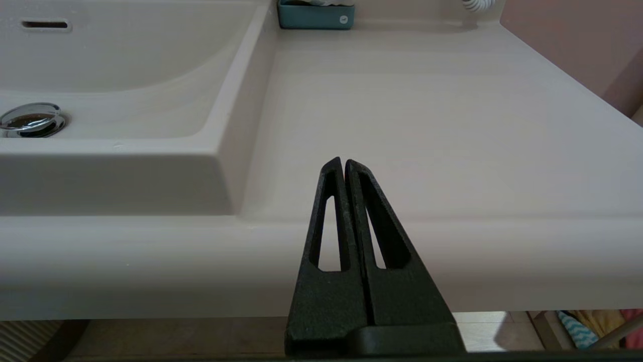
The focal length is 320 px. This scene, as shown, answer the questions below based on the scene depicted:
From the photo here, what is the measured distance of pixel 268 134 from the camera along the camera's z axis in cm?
29.1

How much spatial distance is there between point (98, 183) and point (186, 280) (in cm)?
8.0

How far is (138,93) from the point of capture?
0.442 metres

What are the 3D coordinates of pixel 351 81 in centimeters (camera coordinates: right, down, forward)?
(3.2, -11.5, 36.8)

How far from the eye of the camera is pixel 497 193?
0.785 feet

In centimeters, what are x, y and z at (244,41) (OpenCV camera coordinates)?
(-7.8, -13.9, 31.6)

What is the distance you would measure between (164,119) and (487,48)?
0.440 m

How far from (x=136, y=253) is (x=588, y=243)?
0.929ft

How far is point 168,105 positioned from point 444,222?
0.359 meters

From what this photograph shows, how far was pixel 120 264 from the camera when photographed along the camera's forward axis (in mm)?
191

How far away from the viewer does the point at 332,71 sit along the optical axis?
1.270 feet

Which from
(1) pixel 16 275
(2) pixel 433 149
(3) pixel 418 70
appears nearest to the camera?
(1) pixel 16 275

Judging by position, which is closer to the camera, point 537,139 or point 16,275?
point 16,275

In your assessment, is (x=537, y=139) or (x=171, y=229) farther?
(x=537, y=139)

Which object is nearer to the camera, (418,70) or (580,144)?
(580,144)

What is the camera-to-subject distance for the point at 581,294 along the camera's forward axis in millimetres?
215

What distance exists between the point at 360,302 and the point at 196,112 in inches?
14.08

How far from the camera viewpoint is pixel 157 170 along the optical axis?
0.625 feet

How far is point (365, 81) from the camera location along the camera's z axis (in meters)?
0.370

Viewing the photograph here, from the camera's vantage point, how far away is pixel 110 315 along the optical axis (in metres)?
0.209

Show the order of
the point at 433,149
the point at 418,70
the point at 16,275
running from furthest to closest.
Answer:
1. the point at 418,70
2. the point at 433,149
3. the point at 16,275

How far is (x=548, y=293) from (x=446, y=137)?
0.471 ft

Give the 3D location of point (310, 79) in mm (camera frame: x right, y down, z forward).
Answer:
(-15, -118, 371)
